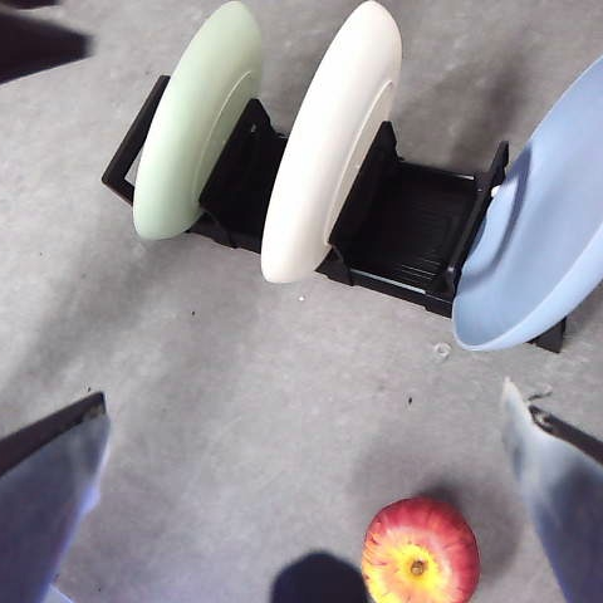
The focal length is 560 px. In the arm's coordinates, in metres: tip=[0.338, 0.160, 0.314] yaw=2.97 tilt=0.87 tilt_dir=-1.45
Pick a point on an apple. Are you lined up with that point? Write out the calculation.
Apple: at (420, 553)
Going straight down, the gripper lands at: (434, 511)
Error right in the picture ≈ -0.010 m
Error up in the picture ≈ -0.023 m
Picture right, in the arm's axes = (cos(yaw), sin(yaw)) = (cos(2.97), sin(2.97)) = (-0.985, 0.171)
Picture up, in the arm's axes = (-sin(yaw), cos(yaw)) = (-0.171, -0.985)
Move = error right * picture right + error up * picture up = -0.010 * (-0.985, 0.171) + (-0.023) * (-0.171, -0.985) = (0.014, 0.021) m
Goal = tip + move = (0.338, 0.160) + (0.014, 0.021) = (0.352, 0.181) m
Length of the move = sqrt(0.014^2 + 0.021^2) = 0.025 m
Lined up (within 0.02 m)? 0.025 >= 0.02, so no
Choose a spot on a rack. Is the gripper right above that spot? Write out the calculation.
Rack: at (410, 226)
Going straight down, the gripper lands at: (434, 511)
Error right in the picture ≈ -0.005 m
Error up in the picture ≈ 0.222 m
Picture right, in the arm's axes = (cos(yaw), sin(yaw)) = (cos(2.97), sin(2.97)) = (-0.985, 0.171)
Picture up, in the arm's axes = (-sin(yaw), cos(yaw)) = (-0.171, -0.985)
Move = error right * picture right + error up * picture up = -0.005 * (-0.985, 0.171) + 0.222 * (-0.171, -0.985) = (-0.033, -0.220) m
Goal = tip + move = (0.338, 0.160) + (-0.033, -0.220) = (0.305, -0.060) m
Length of the move = sqrt((-0.033)^2 + (-0.220)^2) = 0.222 m
Lined up (within 0.02 m)? 0.222 >= 0.02, so no
